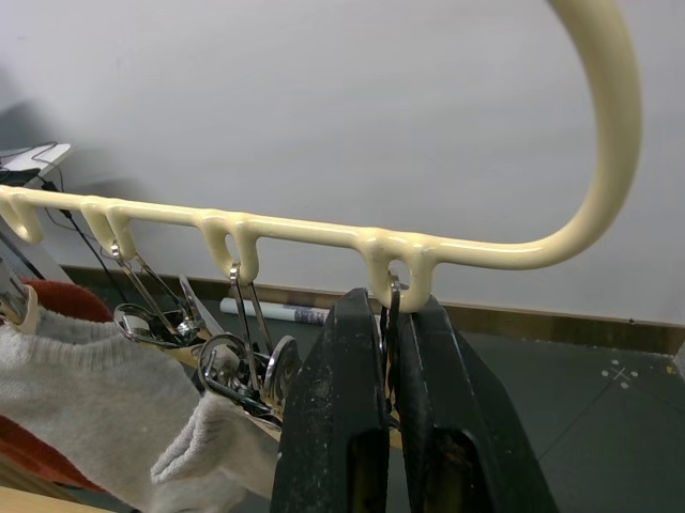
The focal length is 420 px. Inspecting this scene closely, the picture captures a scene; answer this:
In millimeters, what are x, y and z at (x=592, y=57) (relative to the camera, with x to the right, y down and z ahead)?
(40, -32, 65)

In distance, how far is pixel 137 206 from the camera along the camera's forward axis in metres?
0.11

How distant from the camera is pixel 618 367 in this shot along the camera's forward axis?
994 millimetres

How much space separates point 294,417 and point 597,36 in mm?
75

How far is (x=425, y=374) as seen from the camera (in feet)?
0.22

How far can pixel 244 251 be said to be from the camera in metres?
0.10

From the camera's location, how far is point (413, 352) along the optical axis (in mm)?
74

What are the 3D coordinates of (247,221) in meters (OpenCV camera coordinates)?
(-0.021, -0.008, 0.095)

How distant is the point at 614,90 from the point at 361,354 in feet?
0.20

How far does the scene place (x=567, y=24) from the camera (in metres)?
0.07

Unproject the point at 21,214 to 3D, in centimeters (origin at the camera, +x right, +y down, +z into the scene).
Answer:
(-9.3, -1.2, 12.3)

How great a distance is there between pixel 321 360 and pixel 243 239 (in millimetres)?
38

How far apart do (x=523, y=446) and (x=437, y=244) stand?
0.120 feet

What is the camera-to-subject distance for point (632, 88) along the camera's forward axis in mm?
65

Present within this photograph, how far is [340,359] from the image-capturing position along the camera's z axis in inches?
2.80

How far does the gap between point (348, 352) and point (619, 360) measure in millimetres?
1179

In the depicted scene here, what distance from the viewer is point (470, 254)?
0.257 feet
